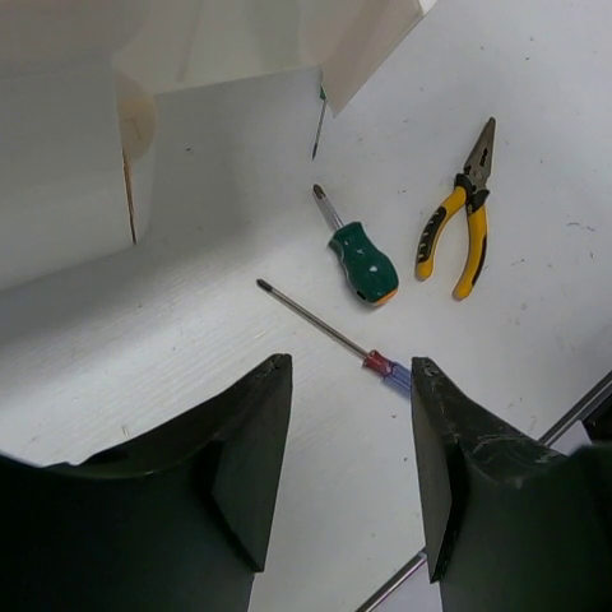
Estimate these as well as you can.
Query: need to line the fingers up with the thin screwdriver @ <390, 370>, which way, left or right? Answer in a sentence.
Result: That's right.
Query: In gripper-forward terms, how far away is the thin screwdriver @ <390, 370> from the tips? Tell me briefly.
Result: Close to 12.3 cm.
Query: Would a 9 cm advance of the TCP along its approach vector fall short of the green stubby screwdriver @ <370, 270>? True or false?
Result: true
